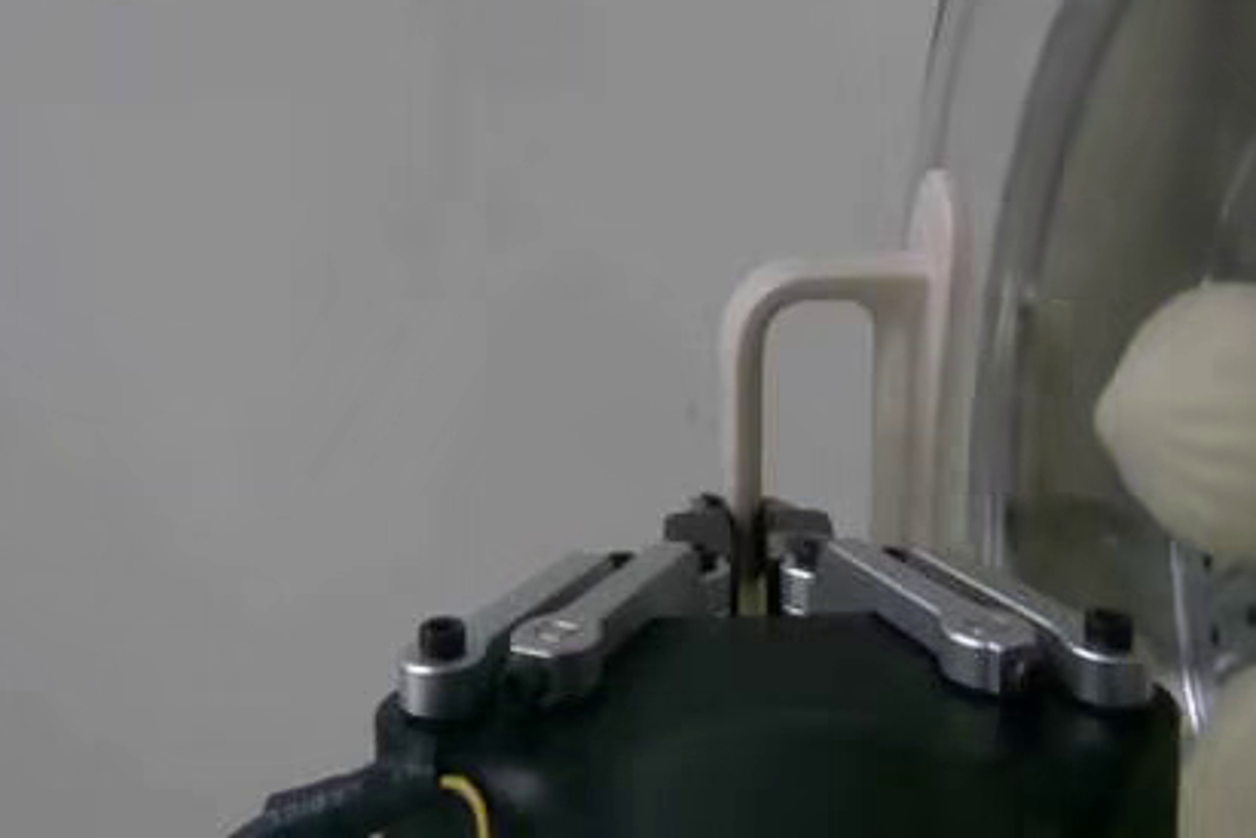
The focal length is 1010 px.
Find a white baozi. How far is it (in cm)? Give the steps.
Position in the image: (1226, 429)
Edges: (1225, 285), (1225, 558)
Apparent span = 558 − 285 = 273 px
True span ≈ 7.8 cm
Distance = focal length × true span ÷ apparent span = 1010 × 7.8 ÷ 273 = 28.9 cm
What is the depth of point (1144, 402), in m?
0.283
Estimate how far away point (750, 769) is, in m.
0.136
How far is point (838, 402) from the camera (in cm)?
52.5
